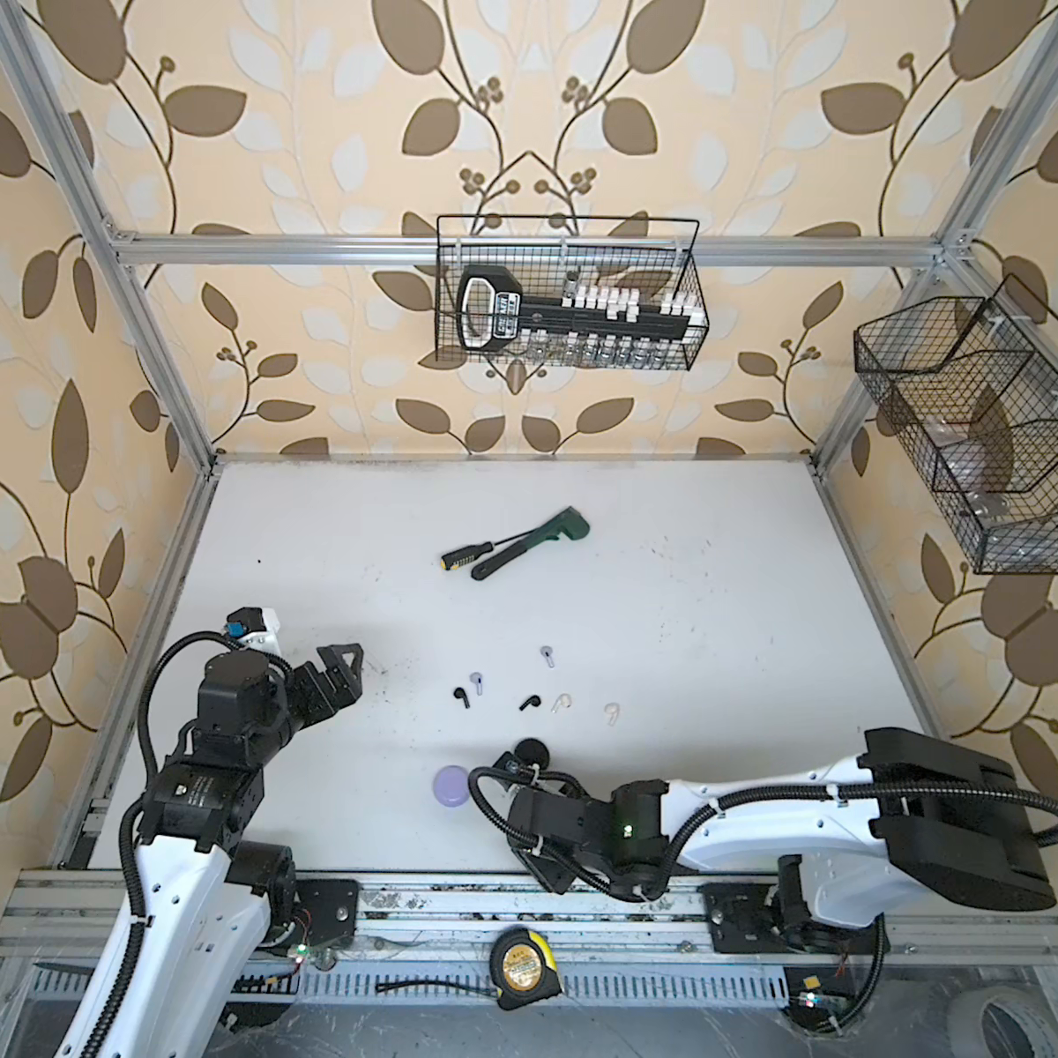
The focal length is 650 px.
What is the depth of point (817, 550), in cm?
109.2
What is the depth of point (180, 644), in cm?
69.6
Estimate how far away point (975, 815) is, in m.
0.451
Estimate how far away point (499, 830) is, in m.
0.592
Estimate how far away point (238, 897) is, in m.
0.628
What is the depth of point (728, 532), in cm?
111.1
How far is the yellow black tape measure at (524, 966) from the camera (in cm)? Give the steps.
Real span ≈ 7.4 cm
Edges: (490, 974), (557, 957)
Apparent span = √((557 - 490)² + (974 - 957)²) = 69 px
Distance = focal length × real span / apparent span = 650 × 7.4 / 69 = 69.7 cm
